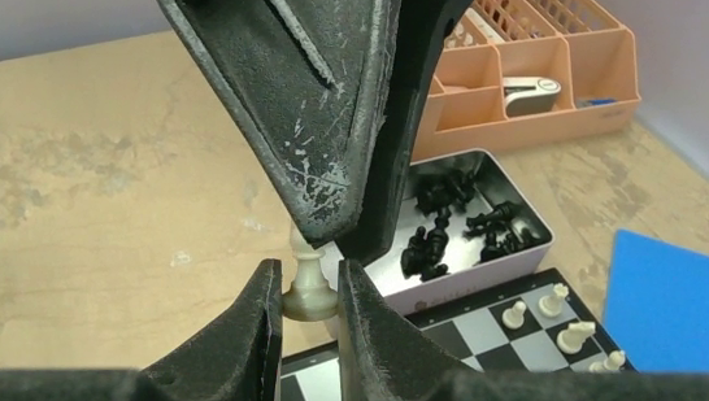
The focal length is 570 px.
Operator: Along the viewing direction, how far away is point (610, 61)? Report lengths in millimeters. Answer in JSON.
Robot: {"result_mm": 624}
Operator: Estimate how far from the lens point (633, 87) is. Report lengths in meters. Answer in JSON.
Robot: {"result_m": 0.617}
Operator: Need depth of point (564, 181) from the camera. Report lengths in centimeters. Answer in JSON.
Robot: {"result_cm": 57.5}
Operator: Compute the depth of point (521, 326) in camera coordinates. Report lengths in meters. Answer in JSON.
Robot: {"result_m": 0.436}
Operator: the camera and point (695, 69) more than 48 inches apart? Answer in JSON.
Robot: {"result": false}
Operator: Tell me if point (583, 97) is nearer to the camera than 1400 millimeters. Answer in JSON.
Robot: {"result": true}
